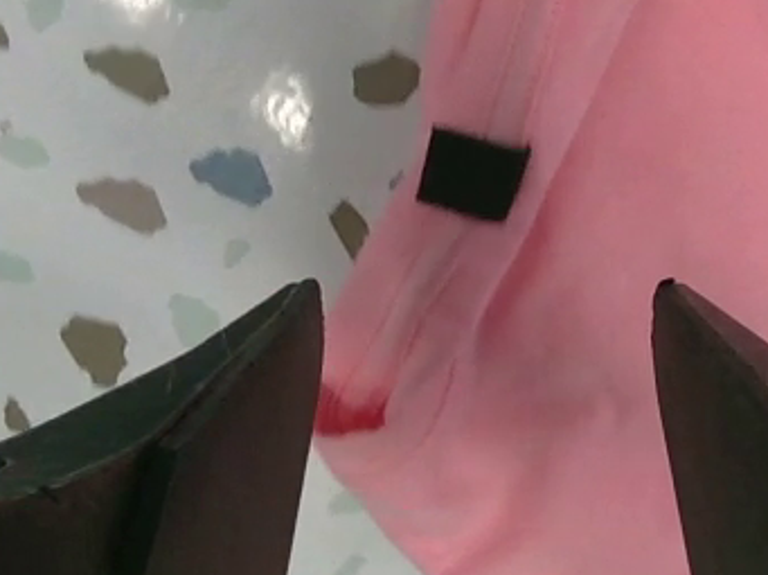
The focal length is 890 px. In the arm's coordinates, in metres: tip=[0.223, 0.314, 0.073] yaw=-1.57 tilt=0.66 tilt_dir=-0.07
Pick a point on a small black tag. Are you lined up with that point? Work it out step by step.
Small black tag: pixel (474, 174)
Where the gripper would land, going straight down: (476, 240)
Offset right in the picture ≈ 0.000 m
Offset up in the picture ≈ 0.016 m
Picture right, in the arm's axes = (cos(yaw), sin(yaw)) = (cos(-1.57), sin(-1.57)) = (0.001, -1.000)
Picture up, in the arm's axes = (-sin(yaw), cos(yaw)) = (1.000, 0.001)
Move = offset right * picture right + offset up * picture up = 0.000 * (0.001, -1.000) + 0.016 * (1.000, 0.001) = (0.016, 0.000) m
New position = tip + move = (0.223, 0.314) + (0.016, 0.000) = (0.239, 0.314) m
Length of the move = sqrt(0.016^2 + 0.000^2) = 0.016 m
Lined up (within 0.02 m)? 0.016 < 0.02, so yes
